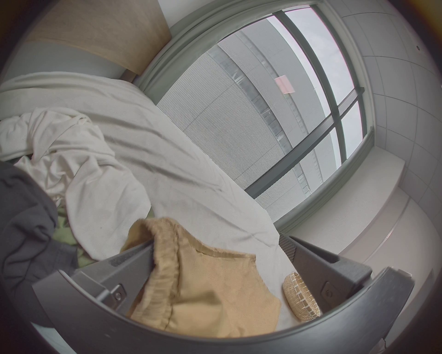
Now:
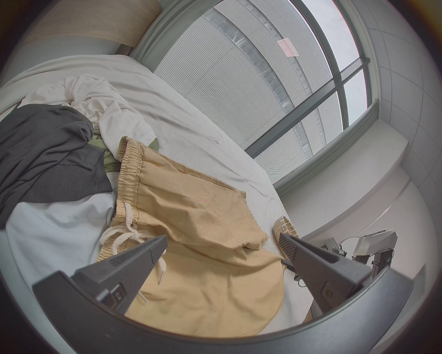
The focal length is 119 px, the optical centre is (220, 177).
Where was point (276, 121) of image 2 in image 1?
[277, 160]
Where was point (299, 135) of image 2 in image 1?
[299, 174]
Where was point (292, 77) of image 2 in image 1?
[292, 116]
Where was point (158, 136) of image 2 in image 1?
[153, 203]
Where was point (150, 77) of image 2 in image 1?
[151, 110]
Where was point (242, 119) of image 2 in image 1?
[243, 159]
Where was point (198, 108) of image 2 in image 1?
[199, 146]
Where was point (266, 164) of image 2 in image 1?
[266, 204]
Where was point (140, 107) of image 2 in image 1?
[133, 154]
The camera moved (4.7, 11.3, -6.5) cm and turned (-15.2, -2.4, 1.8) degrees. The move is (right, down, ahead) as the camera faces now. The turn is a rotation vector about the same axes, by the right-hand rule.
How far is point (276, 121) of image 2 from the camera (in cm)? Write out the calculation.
Same point in image 1: (277, 160)
Lens distortion: too large to triangulate
Depth ≈ 127.5 cm
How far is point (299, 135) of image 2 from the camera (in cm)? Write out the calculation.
Same point in image 1: (299, 174)
Lens distortion: too large to triangulate
Depth ≈ 132.3 cm
